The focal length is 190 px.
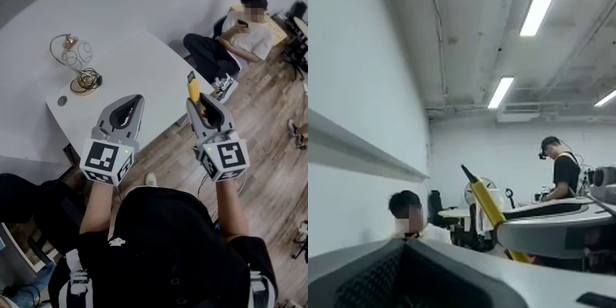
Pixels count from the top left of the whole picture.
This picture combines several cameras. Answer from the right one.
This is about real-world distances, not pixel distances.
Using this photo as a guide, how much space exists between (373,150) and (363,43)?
0.698 meters

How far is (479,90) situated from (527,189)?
2.782 metres

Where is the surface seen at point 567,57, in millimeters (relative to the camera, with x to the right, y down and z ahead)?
(2063, -1749, 3462)

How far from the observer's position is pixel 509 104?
4.733 meters

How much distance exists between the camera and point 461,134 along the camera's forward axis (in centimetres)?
517.9

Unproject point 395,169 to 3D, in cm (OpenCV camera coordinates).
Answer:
(-74.0, 18.9, 210.5)

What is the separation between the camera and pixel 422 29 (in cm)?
218.3

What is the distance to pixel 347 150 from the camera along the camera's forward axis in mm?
1006

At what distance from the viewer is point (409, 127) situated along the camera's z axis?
2.263 m

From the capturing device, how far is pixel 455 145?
5.118 meters

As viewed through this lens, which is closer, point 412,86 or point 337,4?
point 337,4

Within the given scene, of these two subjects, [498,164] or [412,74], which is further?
[498,164]

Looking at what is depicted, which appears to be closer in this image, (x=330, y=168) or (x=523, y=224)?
(x=523, y=224)

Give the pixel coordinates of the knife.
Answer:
(484,199)

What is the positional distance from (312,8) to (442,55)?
2421mm

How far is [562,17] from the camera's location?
2484 mm

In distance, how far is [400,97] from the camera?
1842 millimetres

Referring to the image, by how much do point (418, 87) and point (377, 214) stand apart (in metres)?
2.561
